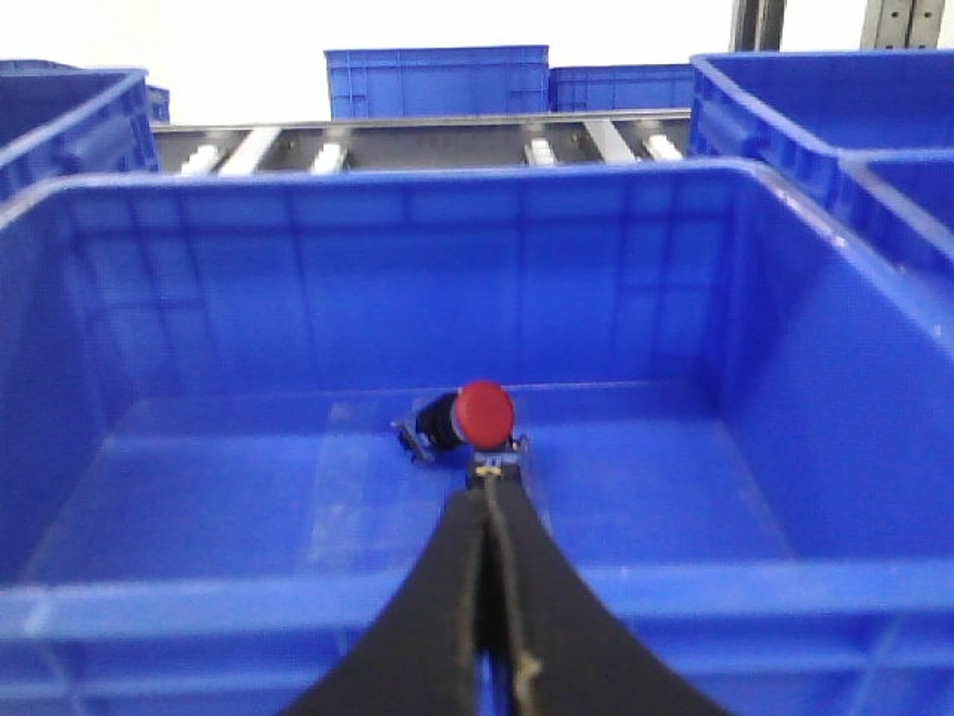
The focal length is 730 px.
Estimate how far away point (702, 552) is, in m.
0.387
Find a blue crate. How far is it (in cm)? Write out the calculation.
Position in the image: (449, 81)
Opposite edges: (327, 84), (547, 78)
Size in pixels = sqrt((547 - 327)^2 + (84 - 78)^2) = 220 px
Physical size: about 41.2 cm
Distance = focal length * physical size / size in pixels = 730 * 41.2 / 220 = 136.7 cm
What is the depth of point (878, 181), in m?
0.406
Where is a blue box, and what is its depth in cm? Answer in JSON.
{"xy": [637, 85], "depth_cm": 163.9}
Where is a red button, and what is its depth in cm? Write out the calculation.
Position in the image: (482, 409)
Opposite edges: (484, 381), (484, 448)
Size in pixels = 448 - 381 = 67 px
Physical size: about 3.6 cm
Distance = focal length * physical size / size in pixels = 730 * 3.6 / 67 = 39.2 cm
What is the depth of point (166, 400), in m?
0.505
